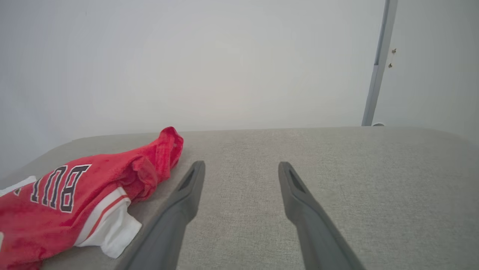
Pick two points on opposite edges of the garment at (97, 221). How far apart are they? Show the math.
Actual size ≈ 12.9 cm
Edge pixels: (76, 159), (109, 256)
Apparent size = √((109 - 76)² + (256 - 159)²) = 102 px
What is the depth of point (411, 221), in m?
0.195
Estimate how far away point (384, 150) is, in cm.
30.7
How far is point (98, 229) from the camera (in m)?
0.202
